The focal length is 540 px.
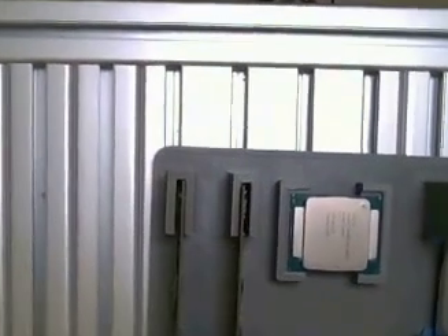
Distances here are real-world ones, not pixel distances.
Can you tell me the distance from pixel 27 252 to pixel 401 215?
22.5cm

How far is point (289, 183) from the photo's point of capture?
0.312 m

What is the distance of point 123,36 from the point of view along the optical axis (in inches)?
13.02

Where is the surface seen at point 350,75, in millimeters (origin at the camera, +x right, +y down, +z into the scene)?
(75, -54, 337)

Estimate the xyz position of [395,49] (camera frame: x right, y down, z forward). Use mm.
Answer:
(103, -70, 341)

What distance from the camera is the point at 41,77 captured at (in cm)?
32.7

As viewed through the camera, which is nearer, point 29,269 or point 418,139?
point 29,269

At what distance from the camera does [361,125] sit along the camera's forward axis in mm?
336

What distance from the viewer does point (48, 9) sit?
1.057ft

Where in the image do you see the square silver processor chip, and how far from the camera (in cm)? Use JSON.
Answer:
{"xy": [337, 232], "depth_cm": 30.9}

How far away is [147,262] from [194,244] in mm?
31

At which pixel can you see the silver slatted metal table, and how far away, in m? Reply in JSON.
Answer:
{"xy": [25, 229], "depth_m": 0.317}

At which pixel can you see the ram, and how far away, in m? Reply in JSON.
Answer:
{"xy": [239, 276], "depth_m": 0.313}

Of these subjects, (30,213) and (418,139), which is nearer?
(30,213)

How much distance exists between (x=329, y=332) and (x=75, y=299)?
0.155 metres

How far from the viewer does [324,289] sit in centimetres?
32.1

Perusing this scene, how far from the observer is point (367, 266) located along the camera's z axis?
0.313 m

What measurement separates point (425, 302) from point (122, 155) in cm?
20.2

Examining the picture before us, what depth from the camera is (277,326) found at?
31.8 cm
